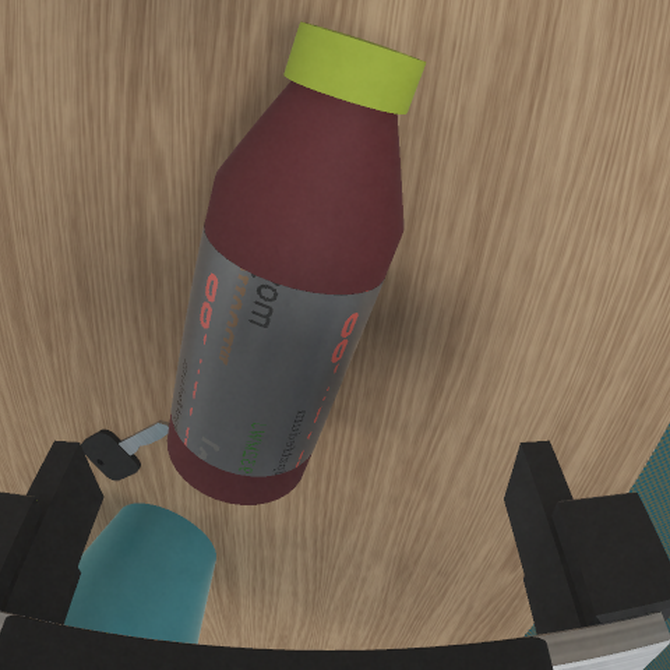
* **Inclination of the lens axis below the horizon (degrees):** 58 degrees
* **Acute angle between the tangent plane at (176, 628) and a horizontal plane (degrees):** 82 degrees
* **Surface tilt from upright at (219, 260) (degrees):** 56 degrees
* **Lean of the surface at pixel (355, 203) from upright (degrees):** 50 degrees
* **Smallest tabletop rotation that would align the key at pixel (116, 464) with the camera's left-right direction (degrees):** 35 degrees
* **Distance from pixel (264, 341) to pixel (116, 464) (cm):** 15.1 centimeters
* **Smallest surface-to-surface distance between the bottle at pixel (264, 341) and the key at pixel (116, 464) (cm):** 3.2 centimeters
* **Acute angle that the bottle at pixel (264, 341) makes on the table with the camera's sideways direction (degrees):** 72 degrees
